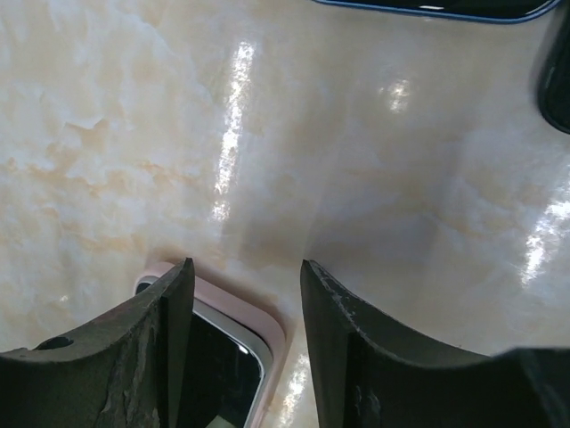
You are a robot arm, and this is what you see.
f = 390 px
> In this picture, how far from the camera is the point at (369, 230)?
Roughly 13.8 cm from the viewpoint.
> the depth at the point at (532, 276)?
It's about 12.3 cm away.
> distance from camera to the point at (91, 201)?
Estimated at 19.0 cm.
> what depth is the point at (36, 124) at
The point at (36, 124) sits about 18.7 cm away.
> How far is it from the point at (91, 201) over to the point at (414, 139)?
Roughly 15.6 cm.
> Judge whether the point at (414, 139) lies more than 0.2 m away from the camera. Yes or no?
No.
